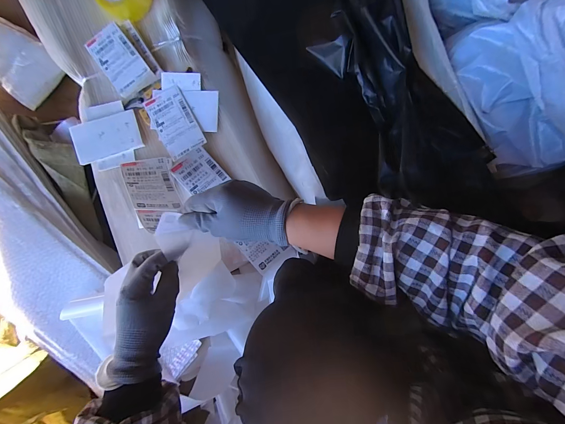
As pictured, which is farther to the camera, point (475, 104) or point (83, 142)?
point (83, 142)

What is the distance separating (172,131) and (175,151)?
1.53 inches

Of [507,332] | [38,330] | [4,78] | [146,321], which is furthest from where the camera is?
[4,78]

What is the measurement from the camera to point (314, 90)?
482 millimetres

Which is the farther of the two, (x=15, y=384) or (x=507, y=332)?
(x=15, y=384)

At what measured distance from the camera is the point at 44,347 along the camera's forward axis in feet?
1.696

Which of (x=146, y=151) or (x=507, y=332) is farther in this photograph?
(x=146, y=151)

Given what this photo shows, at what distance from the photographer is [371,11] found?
1.360 feet

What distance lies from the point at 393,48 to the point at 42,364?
88.1cm

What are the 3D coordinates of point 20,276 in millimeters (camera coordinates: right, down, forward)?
(-517, 127, 522)

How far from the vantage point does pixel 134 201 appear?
39.6cm

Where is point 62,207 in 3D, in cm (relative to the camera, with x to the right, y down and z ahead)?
(-47.5, -0.9, 57.1)

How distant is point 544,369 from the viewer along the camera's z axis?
0.161 meters

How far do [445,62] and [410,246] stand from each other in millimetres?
407

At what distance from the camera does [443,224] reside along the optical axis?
22.6 centimetres

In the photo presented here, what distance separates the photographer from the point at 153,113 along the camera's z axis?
20.07 inches

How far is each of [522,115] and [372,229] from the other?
37.3 cm

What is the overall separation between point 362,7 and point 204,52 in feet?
1.082

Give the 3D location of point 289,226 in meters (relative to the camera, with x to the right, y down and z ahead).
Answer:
(0.008, 0.016, 0.289)

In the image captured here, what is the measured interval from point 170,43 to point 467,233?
60.5 cm

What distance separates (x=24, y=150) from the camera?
0.593 m

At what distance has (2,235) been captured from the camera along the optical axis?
533 mm

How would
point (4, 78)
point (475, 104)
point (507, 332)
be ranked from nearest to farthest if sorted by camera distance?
point (507, 332)
point (475, 104)
point (4, 78)
